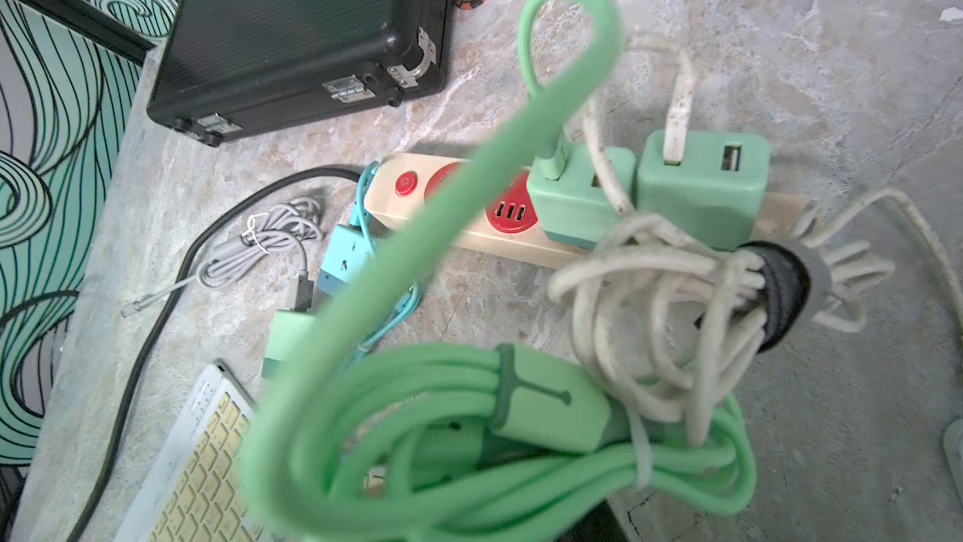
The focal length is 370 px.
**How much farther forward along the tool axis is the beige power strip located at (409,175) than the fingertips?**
0.169 metres

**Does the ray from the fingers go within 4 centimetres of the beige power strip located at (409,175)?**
no

